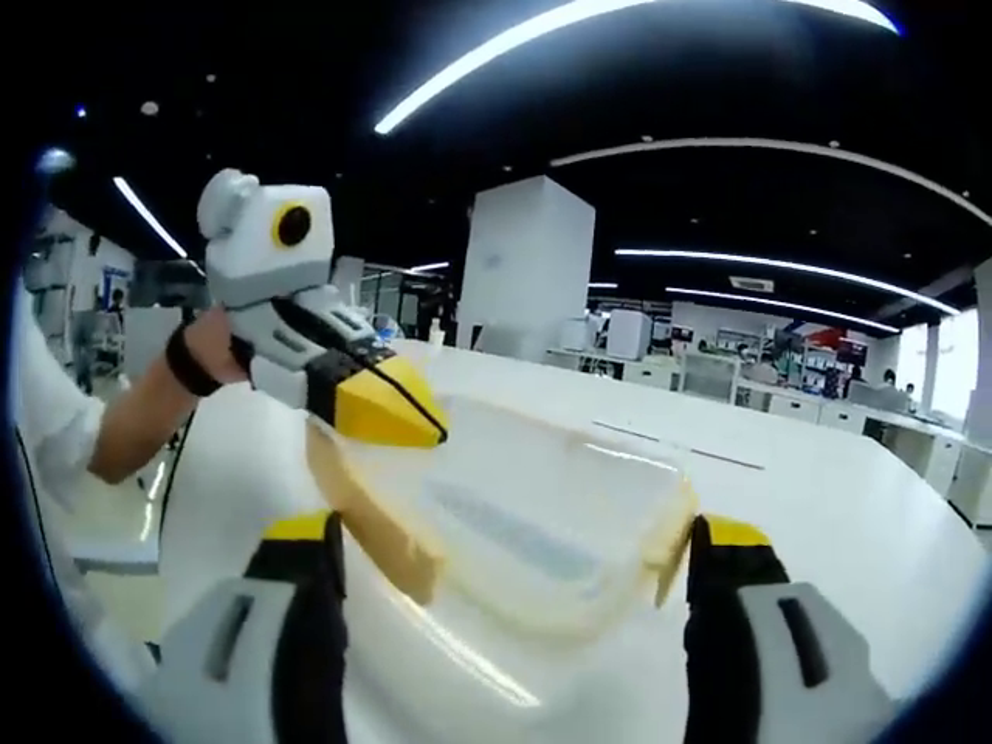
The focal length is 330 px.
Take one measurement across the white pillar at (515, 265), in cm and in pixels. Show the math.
Physical size ~ 139.2 cm
Edges: (465, 258), (588, 275)
Size in the image = sqrt((588 - 465)**2 + (275 - 258)**2) = 124 px
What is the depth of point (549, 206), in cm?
304.5
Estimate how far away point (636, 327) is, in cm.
251.8
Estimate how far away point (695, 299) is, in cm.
495.1
